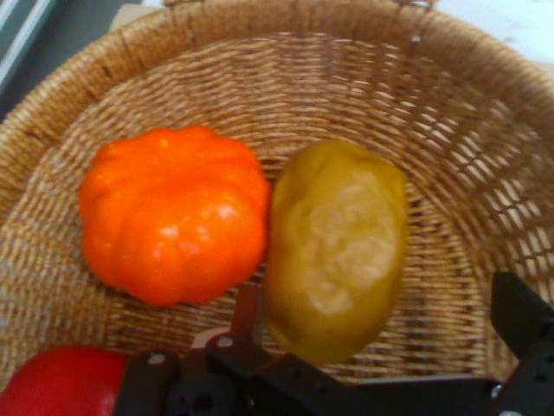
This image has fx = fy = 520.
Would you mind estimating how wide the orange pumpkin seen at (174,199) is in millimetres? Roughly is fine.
About 72 mm, judging by the image.
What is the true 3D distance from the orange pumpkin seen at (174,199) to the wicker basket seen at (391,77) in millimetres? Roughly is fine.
That's roughly 112 mm.
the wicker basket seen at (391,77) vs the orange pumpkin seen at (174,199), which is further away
Farther: the wicker basket
